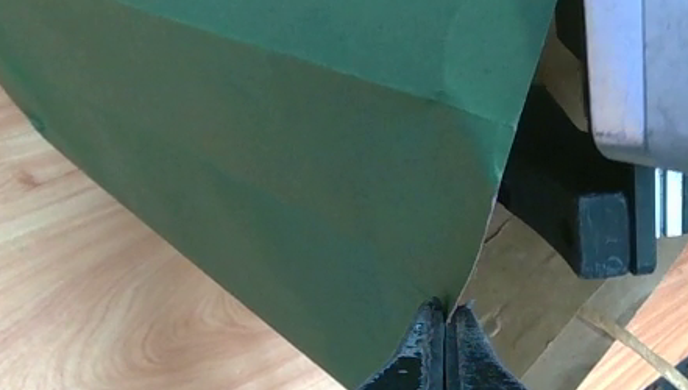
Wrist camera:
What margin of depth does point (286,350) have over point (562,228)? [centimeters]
20.1 centimetres behind.
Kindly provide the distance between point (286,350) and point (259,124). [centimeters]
My estimate is 22.0 centimetres.
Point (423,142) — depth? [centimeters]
About 11.9 centimetres.
